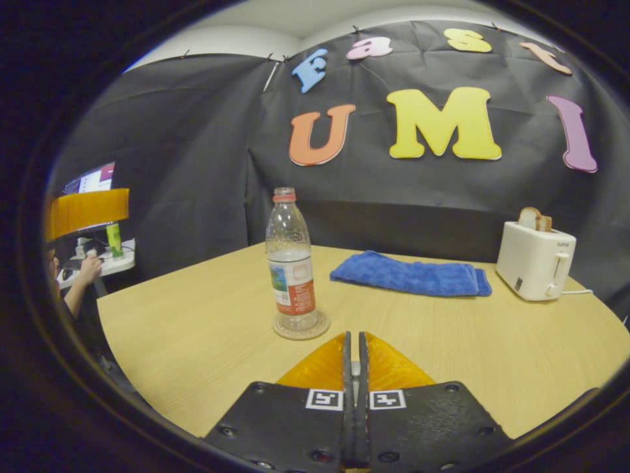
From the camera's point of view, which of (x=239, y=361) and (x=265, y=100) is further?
(x=265, y=100)

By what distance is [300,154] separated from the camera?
0.955 metres

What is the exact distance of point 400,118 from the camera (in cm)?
62.9

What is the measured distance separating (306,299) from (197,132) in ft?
3.742

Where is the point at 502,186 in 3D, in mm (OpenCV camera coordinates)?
(540, -193, 446)

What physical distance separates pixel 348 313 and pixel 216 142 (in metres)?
1.061

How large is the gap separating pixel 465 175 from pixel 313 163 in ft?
2.032

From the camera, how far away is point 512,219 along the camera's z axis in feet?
1.449

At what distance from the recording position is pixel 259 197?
1.190 metres

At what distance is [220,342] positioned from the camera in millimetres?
271

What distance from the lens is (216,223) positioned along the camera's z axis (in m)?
1.065

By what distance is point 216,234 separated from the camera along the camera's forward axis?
1.076m

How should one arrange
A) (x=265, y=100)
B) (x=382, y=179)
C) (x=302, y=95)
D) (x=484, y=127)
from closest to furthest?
(x=484, y=127), (x=382, y=179), (x=302, y=95), (x=265, y=100)

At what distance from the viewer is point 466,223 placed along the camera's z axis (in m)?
0.551

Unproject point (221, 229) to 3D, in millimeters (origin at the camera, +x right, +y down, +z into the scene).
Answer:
(-514, -53, 1105)

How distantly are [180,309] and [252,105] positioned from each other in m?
1.225

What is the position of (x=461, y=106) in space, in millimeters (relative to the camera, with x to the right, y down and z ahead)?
(447, -520, 469)

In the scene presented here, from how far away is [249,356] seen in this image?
0.793 ft

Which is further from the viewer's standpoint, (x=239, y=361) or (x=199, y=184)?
(x=199, y=184)

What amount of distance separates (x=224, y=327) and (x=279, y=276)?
16.5cm

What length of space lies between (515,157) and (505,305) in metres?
0.499

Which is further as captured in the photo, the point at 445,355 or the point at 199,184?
the point at 199,184

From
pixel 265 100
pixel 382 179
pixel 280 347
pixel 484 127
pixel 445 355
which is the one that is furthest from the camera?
pixel 265 100
